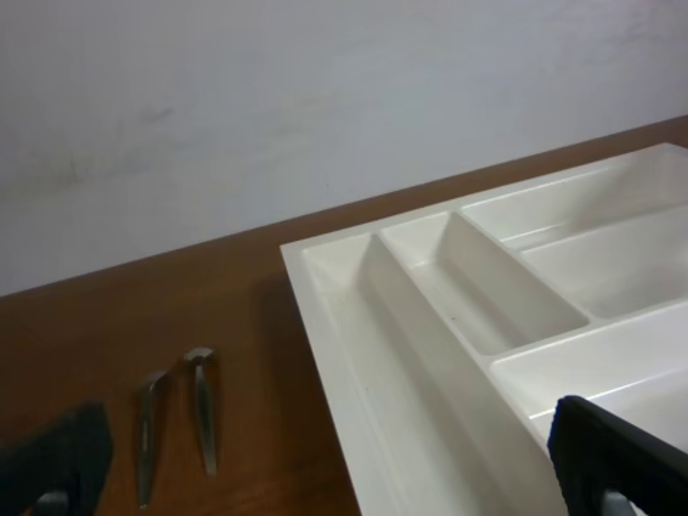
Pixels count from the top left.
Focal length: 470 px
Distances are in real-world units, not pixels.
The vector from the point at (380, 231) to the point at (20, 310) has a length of 434 millimetres.
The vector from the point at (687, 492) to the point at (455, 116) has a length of 626 millimetres.
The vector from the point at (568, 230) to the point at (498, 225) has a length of 77 millimetres.
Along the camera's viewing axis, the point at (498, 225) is 473 millimetres out.
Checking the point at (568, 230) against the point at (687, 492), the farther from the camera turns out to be the point at (568, 230).
